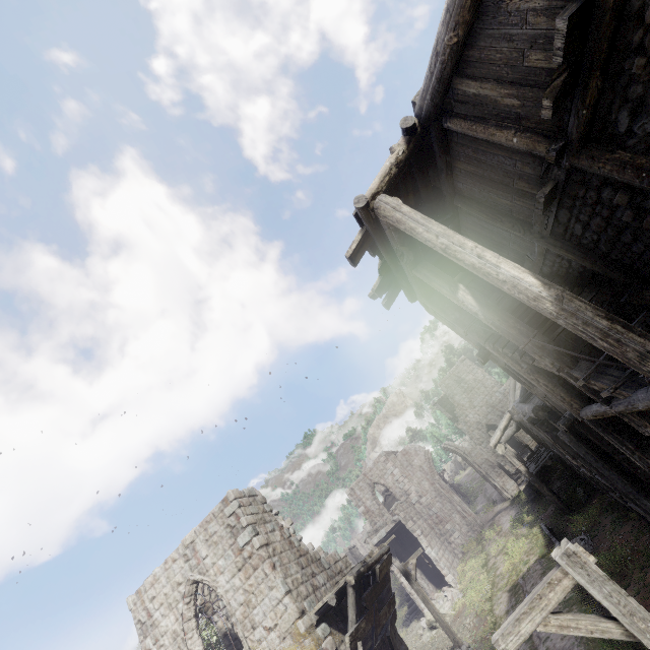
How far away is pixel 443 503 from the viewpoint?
3058 centimetres

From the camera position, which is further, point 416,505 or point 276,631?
point 416,505

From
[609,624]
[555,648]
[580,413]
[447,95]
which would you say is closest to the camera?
[609,624]

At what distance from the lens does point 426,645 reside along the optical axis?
2100cm

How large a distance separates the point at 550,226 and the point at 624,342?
3.61 meters

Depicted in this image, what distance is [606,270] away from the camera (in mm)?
6359

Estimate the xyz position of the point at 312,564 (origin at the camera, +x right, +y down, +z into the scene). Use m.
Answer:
(-0.52, 9.77, 13.27)

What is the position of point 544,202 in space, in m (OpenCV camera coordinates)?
(3.84, -2.14, 5.68)

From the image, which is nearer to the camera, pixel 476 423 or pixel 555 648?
pixel 555 648

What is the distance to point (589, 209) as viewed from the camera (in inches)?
221

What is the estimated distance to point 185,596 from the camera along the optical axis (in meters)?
12.1

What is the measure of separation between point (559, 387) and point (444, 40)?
297 inches

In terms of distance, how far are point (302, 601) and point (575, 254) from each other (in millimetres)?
13231

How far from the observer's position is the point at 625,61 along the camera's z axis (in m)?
3.62

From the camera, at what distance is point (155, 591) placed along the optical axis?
41.6 ft

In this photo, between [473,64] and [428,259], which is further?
[428,259]

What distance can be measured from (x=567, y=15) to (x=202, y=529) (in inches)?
648

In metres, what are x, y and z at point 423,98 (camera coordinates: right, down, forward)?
(1.85, -4.28, 6.13)

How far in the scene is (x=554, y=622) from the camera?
3.75 m

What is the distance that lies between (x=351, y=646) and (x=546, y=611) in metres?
8.75

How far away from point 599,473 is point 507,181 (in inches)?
408

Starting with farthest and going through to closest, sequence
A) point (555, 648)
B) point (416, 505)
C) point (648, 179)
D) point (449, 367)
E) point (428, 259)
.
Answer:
1. point (449, 367)
2. point (416, 505)
3. point (555, 648)
4. point (428, 259)
5. point (648, 179)

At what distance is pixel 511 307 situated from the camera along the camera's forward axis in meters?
8.93
